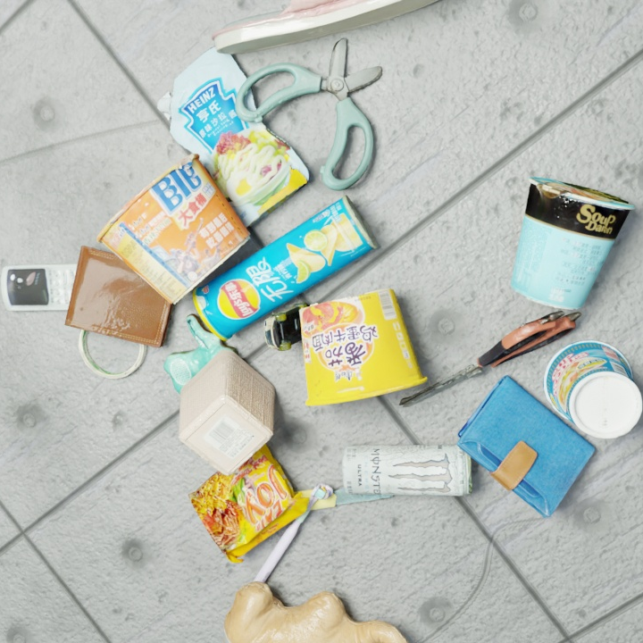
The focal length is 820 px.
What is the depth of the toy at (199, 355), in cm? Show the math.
Edges: (174, 389), (223, 342)
Real size parallel to the image plane ~ 8.2 cm
Size in the image = sqrt((223 - 174)**2 + (389 - 342)**2) = 68 px
Distance = focal length * real size / size in the image = 820 * 8.2 / 68 = 98.9 cm
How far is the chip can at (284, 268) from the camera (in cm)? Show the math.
Edges: (201, 320), (361, 220)
Real size parallel to the image plane ~ 21.6 cm
Size in the image = sqrt((361 - 201)**2 + (320 - 220)**2) = 189 px
Distance = focal length * real size / size in the image = 820 * 21.6 / 189 = 93.7 cm
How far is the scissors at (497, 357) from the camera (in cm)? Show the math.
Edges: (402, 398), (576, 321)
Real size parallel to the image plane ~ 21.1 cm
Size in the image = sqrt((576 - 402)**2 + (398 - 321)**2) = 190 px
Distance = focal length * real size / size in the image = 820 * 21.1 / 190 = 91.1 cm
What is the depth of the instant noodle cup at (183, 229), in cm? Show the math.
Edges: (132, 270), (221, 192)
Real size parallel to the image plane ~ 13.3 cm
Size in the image = sqrt((221 - 132)**2 + (270 - 192)**2) = 118 px
Distance = focal length * real size / size in the image = 820 * 13.3 / 118 = 92.4 cm
